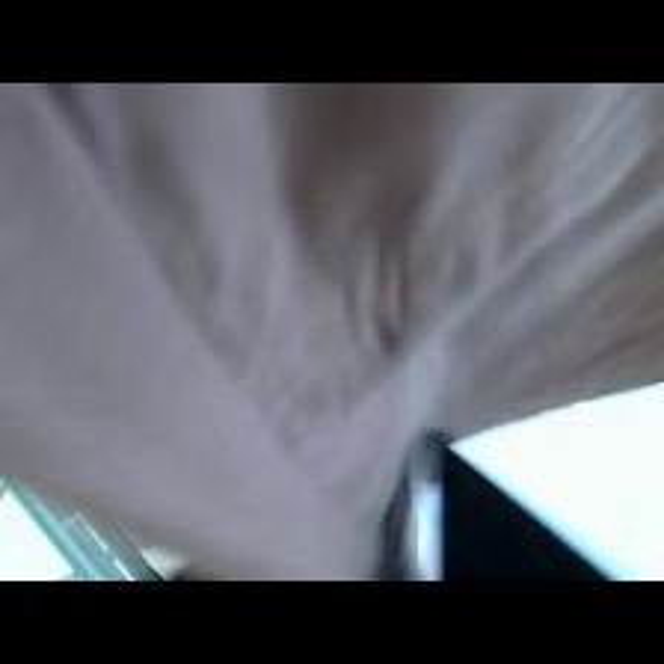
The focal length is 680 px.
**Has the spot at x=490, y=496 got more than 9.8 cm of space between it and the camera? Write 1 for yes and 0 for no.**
1

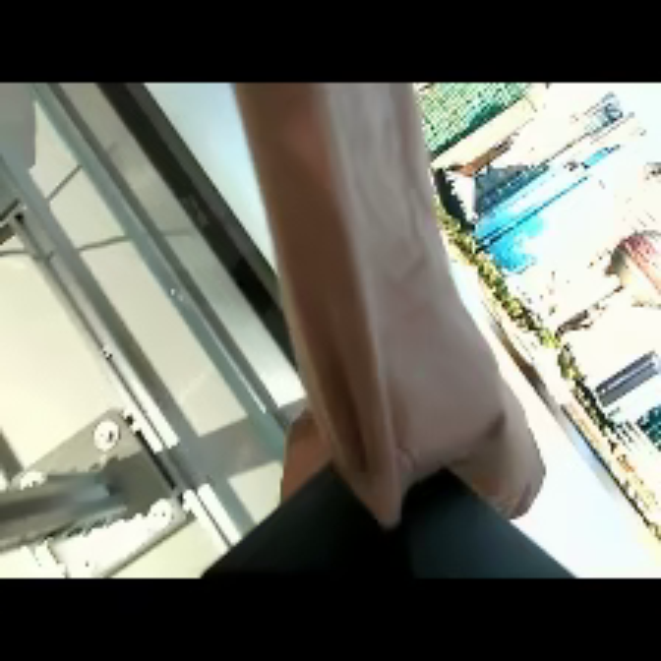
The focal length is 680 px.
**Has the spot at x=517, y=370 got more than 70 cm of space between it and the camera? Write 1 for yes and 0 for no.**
0

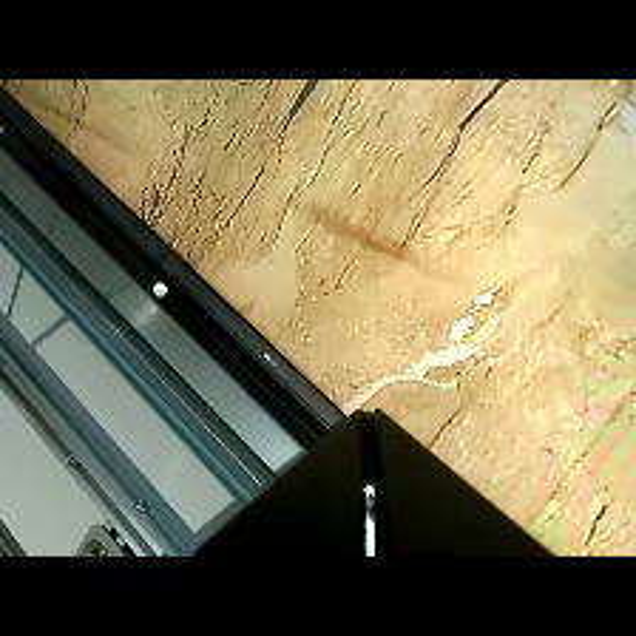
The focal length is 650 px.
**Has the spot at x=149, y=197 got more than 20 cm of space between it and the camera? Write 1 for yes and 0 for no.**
1

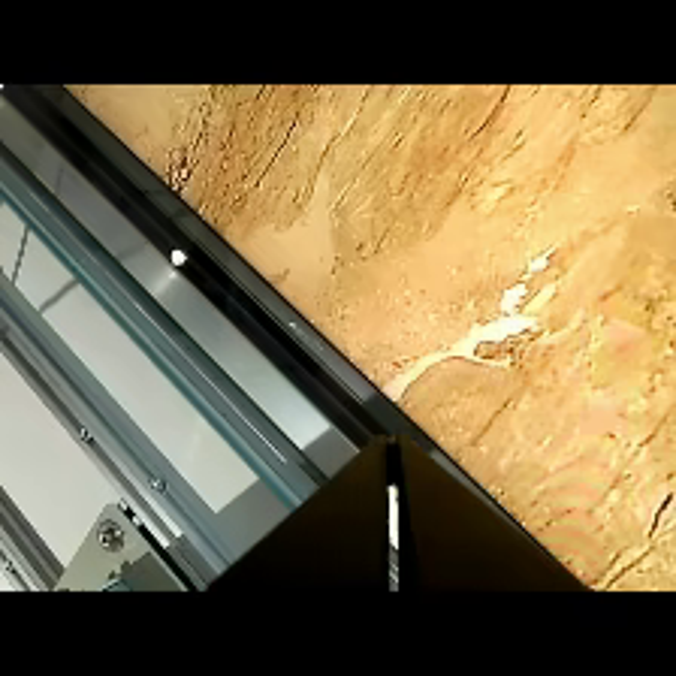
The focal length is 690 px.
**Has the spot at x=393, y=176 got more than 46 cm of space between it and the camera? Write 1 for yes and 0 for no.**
0

